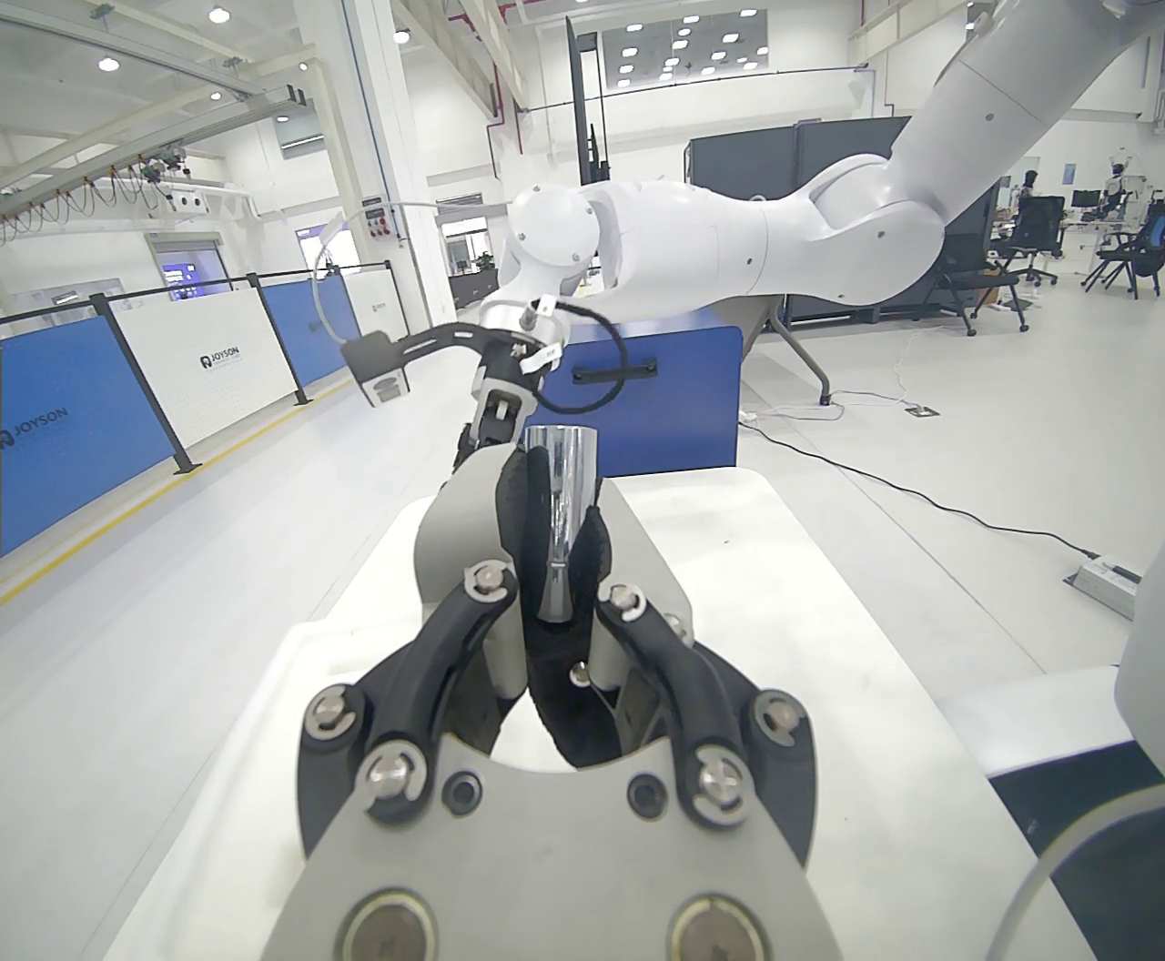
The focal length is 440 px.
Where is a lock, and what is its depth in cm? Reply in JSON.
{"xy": [562, 480], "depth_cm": 10.9}
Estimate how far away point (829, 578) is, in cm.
46.2
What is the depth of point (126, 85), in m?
3.831
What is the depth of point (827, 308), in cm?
382.1
